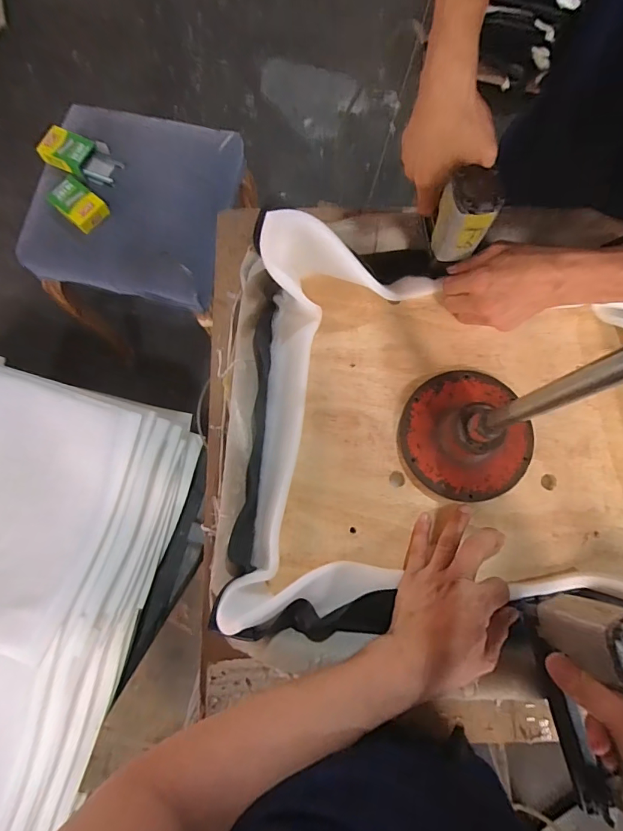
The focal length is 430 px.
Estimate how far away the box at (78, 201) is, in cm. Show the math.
Endpoints: (56, 185), (100, 224)
Physical size: about 12.8 cm
Apparent size = sqrt((100 - 56)^2 + (224 - 185)^2) = 59 px
Distance = focal length * physical size / apparent size = 430 * 12.8 / 59 = 93.3 cm
